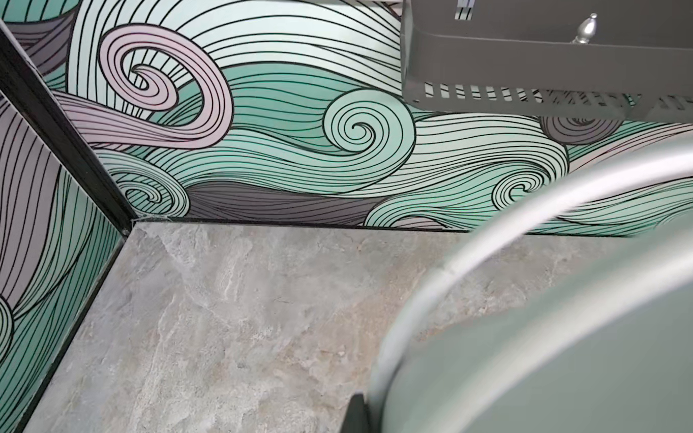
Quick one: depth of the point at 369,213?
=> 64.4 cm
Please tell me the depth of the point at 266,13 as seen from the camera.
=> 40.7 cm
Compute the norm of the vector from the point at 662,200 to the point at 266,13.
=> 69.3 cm
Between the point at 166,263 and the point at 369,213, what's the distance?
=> 35.8 cm
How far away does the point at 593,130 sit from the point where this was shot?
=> 48.1 cm
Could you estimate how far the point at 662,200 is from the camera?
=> 55.7 cm
